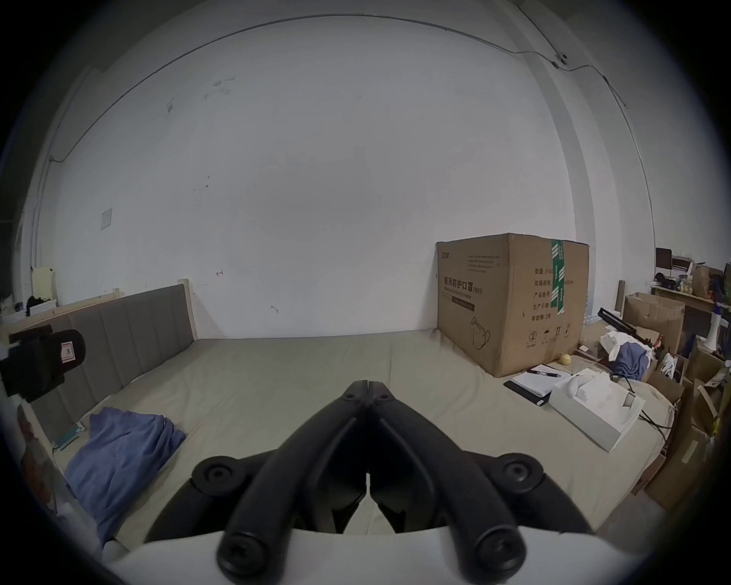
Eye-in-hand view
Query: What distance is the point at [450, 146] from the camera at?
Result: 1059 mm.
Query: Estimate how far from the lens the point at [284, 151] is.
Result: 992 mm.
Query: what depth is the point at [323, 269] at
Result: 1122 mm.
Query: Determine the distance from the point at [450, 146] to the point at [405, 260].
Result: 780 mm.
Query: From the camera, how far is the point at [400, 324]?
Result: 1204 mm.
